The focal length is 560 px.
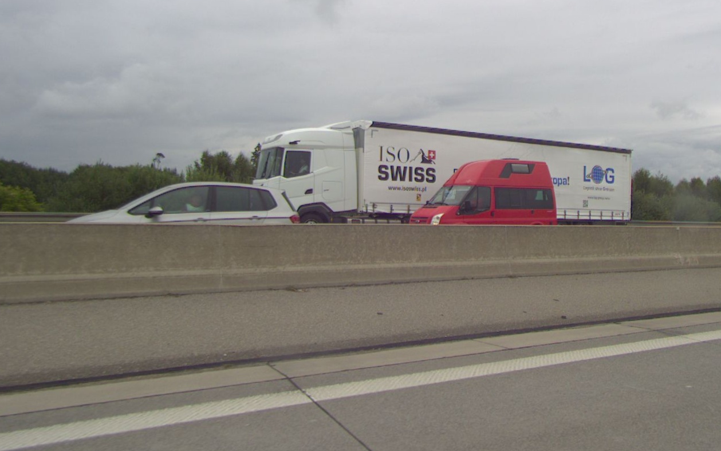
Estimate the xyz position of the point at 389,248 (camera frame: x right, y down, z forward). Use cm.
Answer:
(47, 35, 891)

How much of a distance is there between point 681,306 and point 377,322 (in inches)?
206

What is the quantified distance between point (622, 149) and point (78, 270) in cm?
2377

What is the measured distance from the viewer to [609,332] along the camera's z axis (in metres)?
6.74

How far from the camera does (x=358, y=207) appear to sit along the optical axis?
11403 millimetres

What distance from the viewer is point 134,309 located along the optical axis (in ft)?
22.0

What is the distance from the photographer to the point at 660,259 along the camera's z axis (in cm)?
1166

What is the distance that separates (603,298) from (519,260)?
1.73m

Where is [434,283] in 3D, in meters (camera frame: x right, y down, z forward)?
(1.16, 0.87, 8.78)

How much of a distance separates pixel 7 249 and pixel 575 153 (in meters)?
21.6

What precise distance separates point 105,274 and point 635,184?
2425 cm

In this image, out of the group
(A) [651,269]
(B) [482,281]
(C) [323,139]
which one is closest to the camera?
(B) [482,281]

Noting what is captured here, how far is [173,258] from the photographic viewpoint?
24.6ft

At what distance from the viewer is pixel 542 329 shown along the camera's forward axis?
23.1ft

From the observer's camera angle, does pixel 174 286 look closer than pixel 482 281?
Yes

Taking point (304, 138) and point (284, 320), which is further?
point (304, 138)

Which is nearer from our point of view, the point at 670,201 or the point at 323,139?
the point at 323,139

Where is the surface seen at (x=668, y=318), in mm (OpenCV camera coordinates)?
(4343, 1268, 7713)

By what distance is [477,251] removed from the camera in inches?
381

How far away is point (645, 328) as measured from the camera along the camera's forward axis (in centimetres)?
700

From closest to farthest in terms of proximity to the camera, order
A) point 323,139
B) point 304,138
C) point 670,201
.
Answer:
point 323,139, point 304,138, point 670,201

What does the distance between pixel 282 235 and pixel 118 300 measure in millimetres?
2233

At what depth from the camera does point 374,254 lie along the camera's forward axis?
28.9 feet
